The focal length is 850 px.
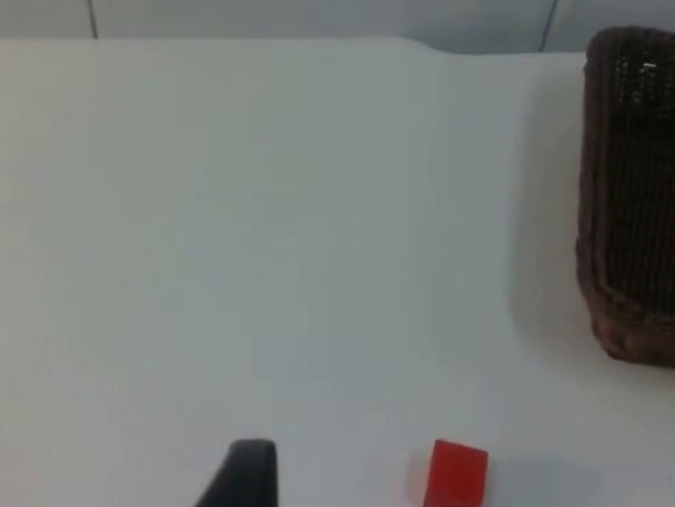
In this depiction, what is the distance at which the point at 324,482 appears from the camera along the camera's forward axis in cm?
47.1

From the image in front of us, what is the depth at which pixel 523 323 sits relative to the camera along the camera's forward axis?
55.7 centimetres

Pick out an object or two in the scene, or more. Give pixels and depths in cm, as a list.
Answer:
- red cube [457,478]: 45.0 cm
- basket [665,198]: 62.8 cm

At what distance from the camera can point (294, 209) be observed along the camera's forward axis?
608mm

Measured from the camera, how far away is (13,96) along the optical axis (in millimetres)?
666

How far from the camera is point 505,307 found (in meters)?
0.56

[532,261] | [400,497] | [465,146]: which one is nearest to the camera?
[400,497]

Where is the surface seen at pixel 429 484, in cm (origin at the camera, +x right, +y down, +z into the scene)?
(4.8, 12.1, 45.0)

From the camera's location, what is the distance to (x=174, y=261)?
0.57m

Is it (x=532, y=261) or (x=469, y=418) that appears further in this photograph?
(x=532, y=261)

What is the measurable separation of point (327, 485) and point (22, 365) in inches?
7.70

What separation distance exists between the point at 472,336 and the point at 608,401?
0.290 ft

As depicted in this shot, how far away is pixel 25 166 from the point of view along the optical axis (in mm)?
616

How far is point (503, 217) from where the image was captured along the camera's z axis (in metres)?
0.62

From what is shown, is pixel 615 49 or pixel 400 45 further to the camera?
pixel 400 45

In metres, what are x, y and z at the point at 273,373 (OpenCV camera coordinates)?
(-0.039, 0.073, 0.515)

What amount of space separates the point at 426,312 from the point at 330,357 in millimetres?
74

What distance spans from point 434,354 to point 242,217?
0.17 metres
